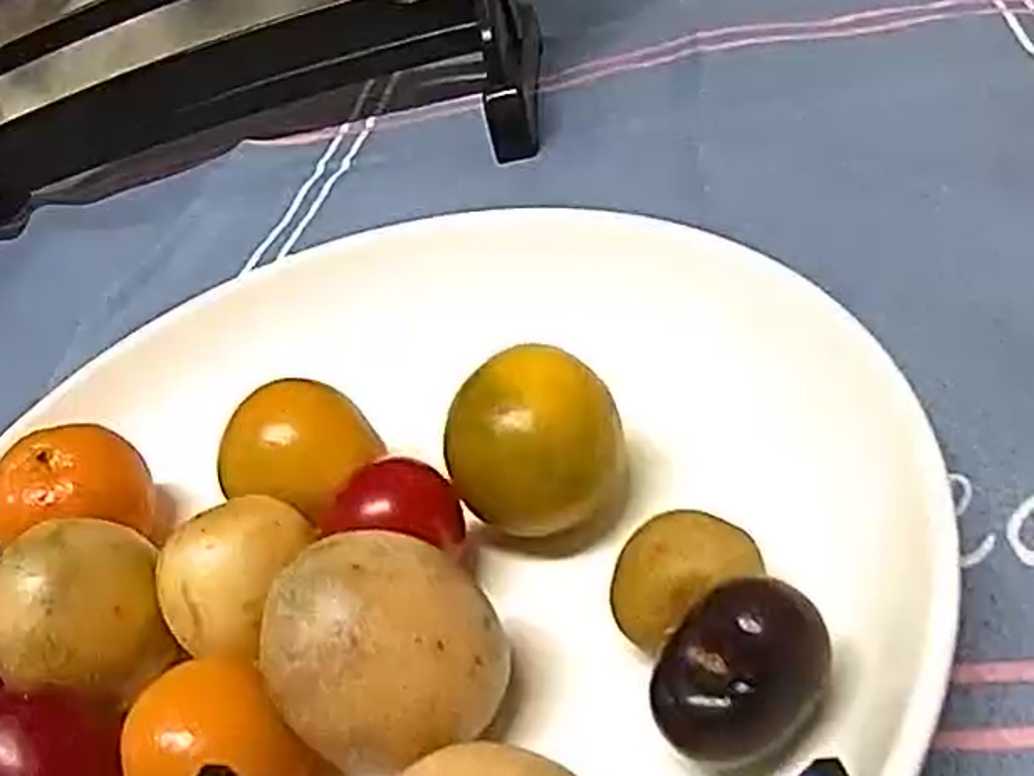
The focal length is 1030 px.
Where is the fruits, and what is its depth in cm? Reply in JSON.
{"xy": [383, 659], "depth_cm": 16.6}
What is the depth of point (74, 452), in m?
0.238
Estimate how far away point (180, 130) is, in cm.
46.7
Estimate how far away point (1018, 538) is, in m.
0.190
